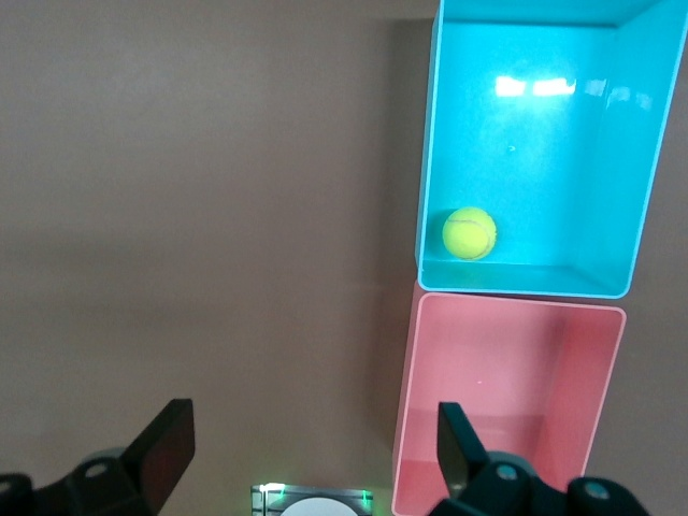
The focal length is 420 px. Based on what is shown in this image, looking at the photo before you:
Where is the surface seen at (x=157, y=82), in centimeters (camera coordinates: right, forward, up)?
(-23.7, 51.6, 22.2)

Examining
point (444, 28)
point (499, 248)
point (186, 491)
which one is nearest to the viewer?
point (444, 28)

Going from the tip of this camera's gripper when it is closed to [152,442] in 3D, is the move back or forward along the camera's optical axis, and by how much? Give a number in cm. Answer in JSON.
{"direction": "back", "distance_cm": 4.4}

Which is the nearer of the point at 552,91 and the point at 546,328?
the point at 552,91

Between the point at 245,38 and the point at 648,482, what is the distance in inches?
34.23

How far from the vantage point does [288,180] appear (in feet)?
1.782

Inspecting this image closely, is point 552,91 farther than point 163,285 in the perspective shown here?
No

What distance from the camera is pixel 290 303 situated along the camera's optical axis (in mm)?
586

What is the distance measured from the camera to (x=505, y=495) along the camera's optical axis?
0.314 feet

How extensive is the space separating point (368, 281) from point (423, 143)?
7.69 inches

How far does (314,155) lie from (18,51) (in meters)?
0.385

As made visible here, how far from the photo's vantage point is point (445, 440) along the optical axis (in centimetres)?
13.5

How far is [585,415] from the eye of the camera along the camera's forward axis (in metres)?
0.539

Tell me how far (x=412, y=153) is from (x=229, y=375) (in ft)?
1.348

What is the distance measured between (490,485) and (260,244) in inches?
19.51

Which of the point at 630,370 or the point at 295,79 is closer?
the point at 295,79

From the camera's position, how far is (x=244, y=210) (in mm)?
554

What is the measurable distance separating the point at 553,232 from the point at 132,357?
62.2 centimetres

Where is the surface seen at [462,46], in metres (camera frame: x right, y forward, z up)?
(0.141, 0.500, 0.258)

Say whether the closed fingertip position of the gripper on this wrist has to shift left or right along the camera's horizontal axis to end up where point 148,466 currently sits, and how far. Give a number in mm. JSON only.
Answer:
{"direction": "left", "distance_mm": 45}

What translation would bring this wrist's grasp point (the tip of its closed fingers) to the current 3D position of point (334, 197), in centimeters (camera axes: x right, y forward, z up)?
(-0.5, 38.4, 14.2)

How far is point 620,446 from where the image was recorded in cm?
63.1

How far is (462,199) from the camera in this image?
547 millimetres

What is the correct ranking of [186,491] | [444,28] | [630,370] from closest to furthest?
[444,28] < [630,370] < [186,491]

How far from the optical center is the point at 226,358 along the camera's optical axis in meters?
0.610

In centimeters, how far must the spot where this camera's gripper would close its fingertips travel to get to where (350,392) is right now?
47.6

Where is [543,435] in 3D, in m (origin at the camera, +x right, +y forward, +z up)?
(0.298, 0.624, -0.267)
